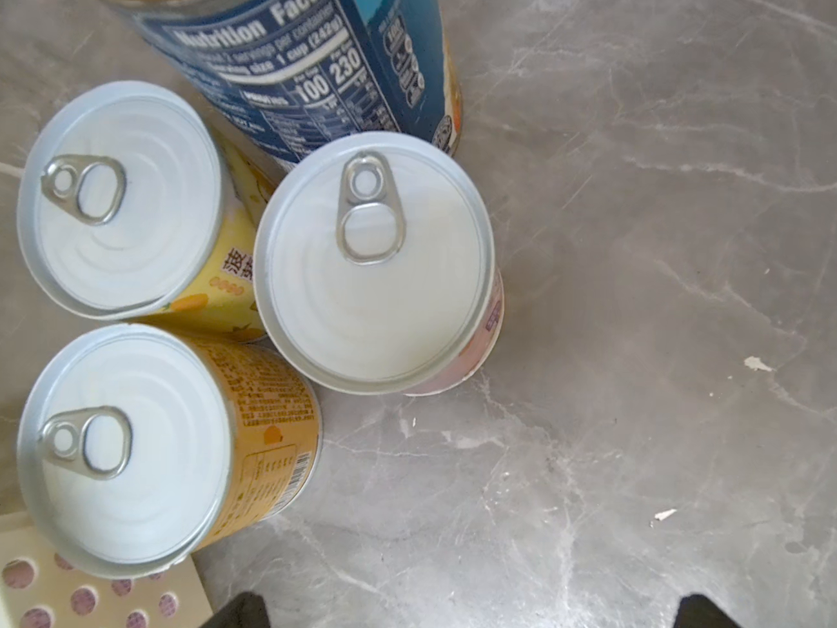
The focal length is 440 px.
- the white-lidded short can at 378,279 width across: 7.6 cm
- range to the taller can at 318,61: 11.1 cm
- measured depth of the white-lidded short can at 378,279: 13.5 cm
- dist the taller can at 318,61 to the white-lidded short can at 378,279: 5.4 cm
